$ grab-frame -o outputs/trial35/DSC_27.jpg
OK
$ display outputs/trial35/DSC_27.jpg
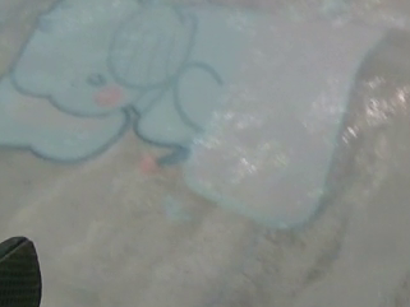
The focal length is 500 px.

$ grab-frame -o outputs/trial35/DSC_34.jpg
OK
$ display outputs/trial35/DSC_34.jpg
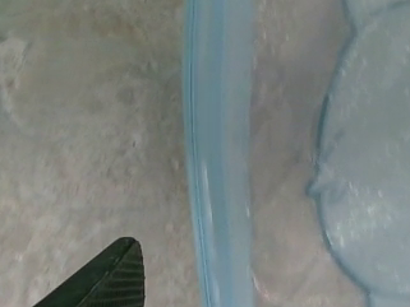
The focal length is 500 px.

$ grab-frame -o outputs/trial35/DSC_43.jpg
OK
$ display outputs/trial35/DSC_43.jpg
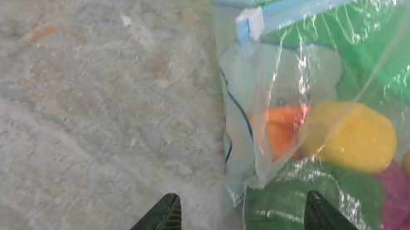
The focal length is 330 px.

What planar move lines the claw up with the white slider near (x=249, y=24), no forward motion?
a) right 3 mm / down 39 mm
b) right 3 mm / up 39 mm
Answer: b)
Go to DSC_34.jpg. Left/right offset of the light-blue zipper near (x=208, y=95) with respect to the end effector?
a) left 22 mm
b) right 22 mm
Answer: a)
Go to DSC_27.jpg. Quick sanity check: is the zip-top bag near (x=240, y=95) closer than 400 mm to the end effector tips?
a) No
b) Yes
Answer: b)
